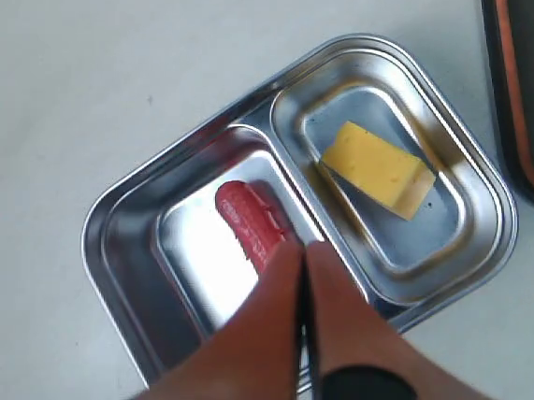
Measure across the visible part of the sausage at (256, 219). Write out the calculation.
True size ≈ 3.5 cm
Opposite edges: (235, 233), (278, 206)
Size in the image = √((278 - 235)² + (233 - 206)²) = 51 px
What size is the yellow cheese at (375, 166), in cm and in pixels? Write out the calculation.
True size ≈ 6.6 cm
Opposite edges: (335, 141), (424, 197)
Size in the image = √((424 - 335)² + (197 - 141)²) = 105 px
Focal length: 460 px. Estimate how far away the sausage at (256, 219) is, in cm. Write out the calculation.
Depth = focal length · true size / size in the image = 460 · 3.5 / 51 = 31.6 cm
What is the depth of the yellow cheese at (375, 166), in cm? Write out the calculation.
Depth = focal length · true size / size in the image = 460 · 6.6 / 105 = 28.9 cm
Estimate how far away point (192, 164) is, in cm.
29.1
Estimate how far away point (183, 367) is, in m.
0.066
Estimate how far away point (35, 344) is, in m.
0.336
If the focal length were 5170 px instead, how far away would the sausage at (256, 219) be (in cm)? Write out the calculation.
Depth = focal length · true size / size in the image = 5170 · 3.5 / 51 = 354.8 cm
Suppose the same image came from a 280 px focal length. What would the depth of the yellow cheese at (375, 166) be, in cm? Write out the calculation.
Depth = focal length · true size / size in the image = 280 · 6.6 / 105 = 17.6 cm
